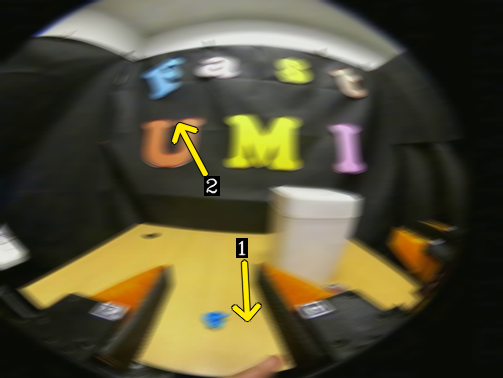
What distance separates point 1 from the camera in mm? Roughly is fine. 267 mm
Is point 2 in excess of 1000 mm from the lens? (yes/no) No
